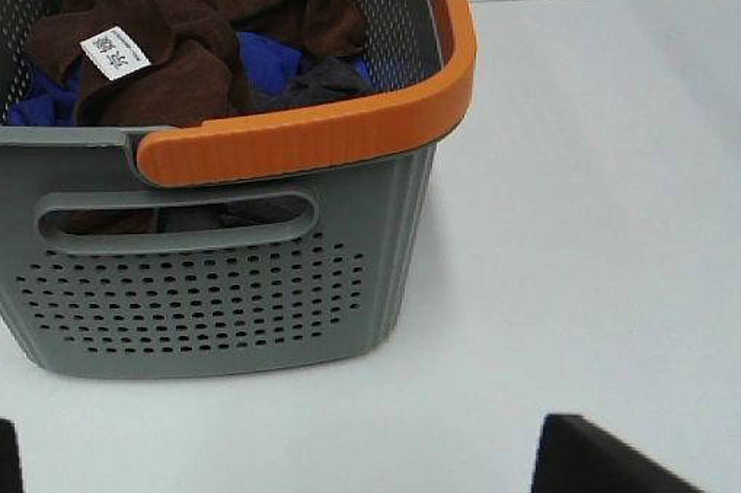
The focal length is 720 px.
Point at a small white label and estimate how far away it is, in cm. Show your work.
Pixel: (112, 50)
Edges: (95, 64), (136, 43)
Span in pixels = sqrt((136 - 95)^2 + (64 - 43)^2) = 46 px
Actual span ≈ 2.7 cm
Distance from the camera = focal length * actual span / span in pixels = 720 * 2.7 / 46 = 42.3 cm
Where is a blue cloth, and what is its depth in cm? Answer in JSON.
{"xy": [48, 103], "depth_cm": 46.8}
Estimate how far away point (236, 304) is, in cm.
36.6
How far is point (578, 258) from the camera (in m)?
0.48
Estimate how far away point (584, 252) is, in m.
0.48
